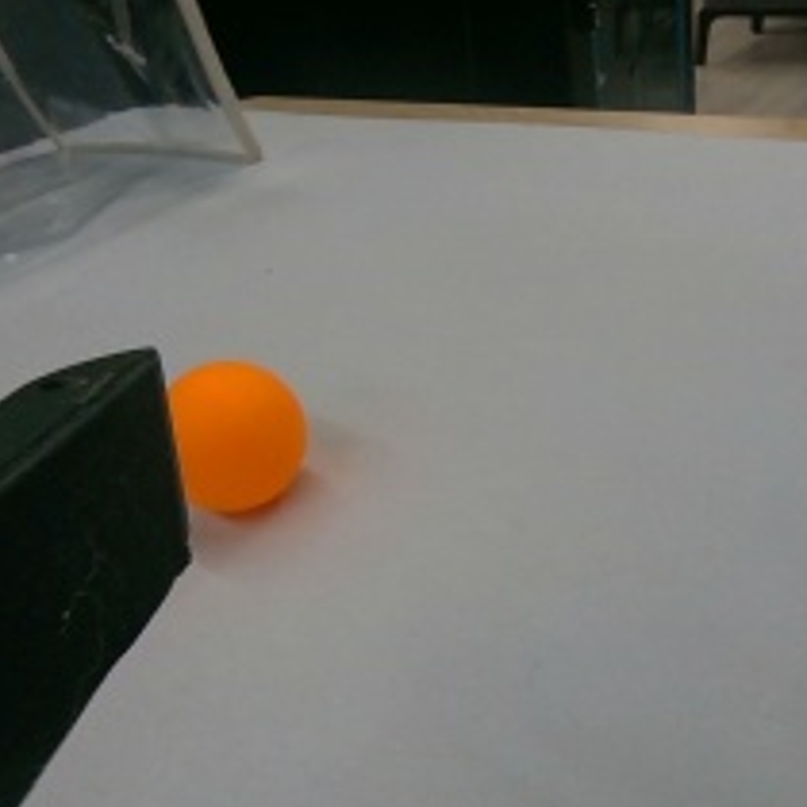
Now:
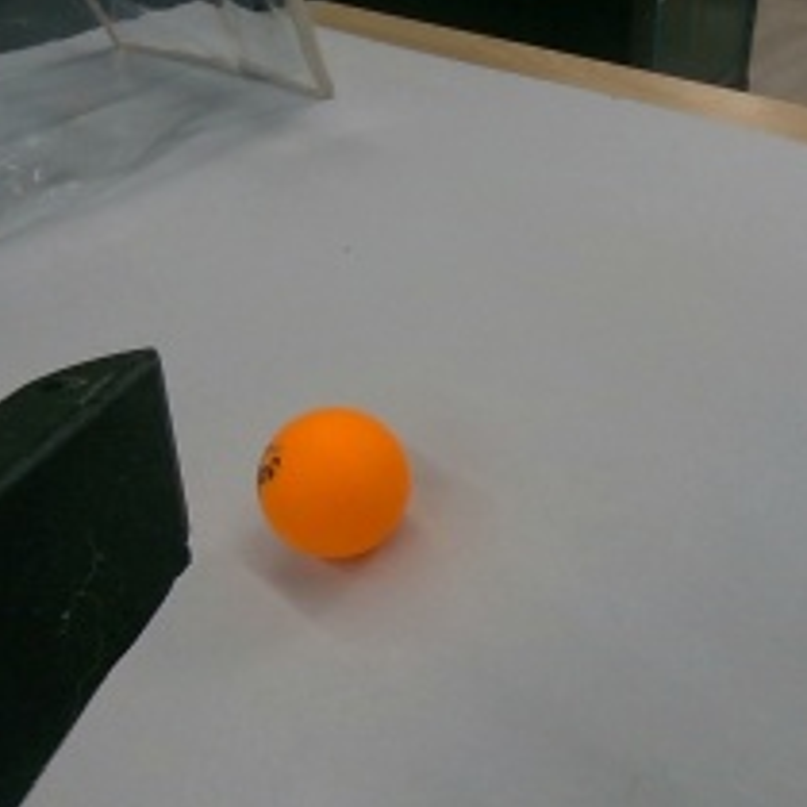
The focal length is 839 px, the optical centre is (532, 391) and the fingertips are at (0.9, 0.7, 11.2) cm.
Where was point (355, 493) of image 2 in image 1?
[244, 441]
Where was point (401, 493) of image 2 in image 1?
[298, 445]
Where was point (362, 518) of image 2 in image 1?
[253, 466]
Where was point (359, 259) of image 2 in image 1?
[283, 279]
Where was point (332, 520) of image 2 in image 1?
[222, 465]
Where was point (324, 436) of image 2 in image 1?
[213, 385]
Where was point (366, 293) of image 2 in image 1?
[289, 305]
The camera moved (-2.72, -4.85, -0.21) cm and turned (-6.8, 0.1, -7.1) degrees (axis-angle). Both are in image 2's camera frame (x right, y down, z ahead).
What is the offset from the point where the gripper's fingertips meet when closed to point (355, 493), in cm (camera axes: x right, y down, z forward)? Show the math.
In image 1: (244, 441)
Lens distortion: small
Corrected for the turn = (244, 441) rotated by (6.8, -0.1, 7.1) degrees = (244, 305)
Shift in y = 305 - 493 = -188 px
Pixels from centre = 305 - 391 = -86 px
Depth = (focal length * move down - pixels from centre * move ahead) / shift = (839 * (-4.85) - (-86) * (-0.21)) / (-188) = (-4069.15 - 18.06) / (-188) = -4087.21 / (-188) = 21.7 cm
Right of the camera = (x - centre x) * depth / focal length = (355 - 532) * 21.7 / 839 = -4.6 cm
Down from the camera = (y - centre y) * depth / focal length = (493 - 391) * 21.7 / 839 = 2.6 cm
Offset = (right, down, depth) - fingertips = (-4.6, 2.6, 21.7) - (0.9, 0.7, 11.2) = (-5.5, 1.9, 10.5) cm
Is that point where the fingertips would close? no
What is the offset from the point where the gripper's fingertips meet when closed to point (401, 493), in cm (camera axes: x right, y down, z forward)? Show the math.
In image 1: (298, 445)
Lens distortion: small
Corrected for the turn = (298, 445) rotated by (6.8, -0.1, 7.1) degrees = (297, 316)
Shift in y = 316 - 493 = -177 px
Pixels from centre = 316 - 391 = -75 px
Depth = (focal length * move down - pixels from centre * move ahead) / shift = (839 * (-4.85) - (-75) * (-0.21)) / (-177) = (-4069.15 - 15.75) / (-177) = -4084.9 / (-177) = 23.1 cm
Right of the camera = (x - centre x) * depth / focal length = (401 - 532) * 23.1 / 839 = -3.6 cm
Down from the camera = (y - centre y) * depth / focal length = (493 - 391) * 23.1 / 839 = 2.8 cm
Offset = (right, down, depth) - fingertips = (-3.6, 2.8, 23.1) - (0.9, 0.7, 11.2) = (-4.5, 2.1, 11.9) cm
Is that point where the fingertips would close? no
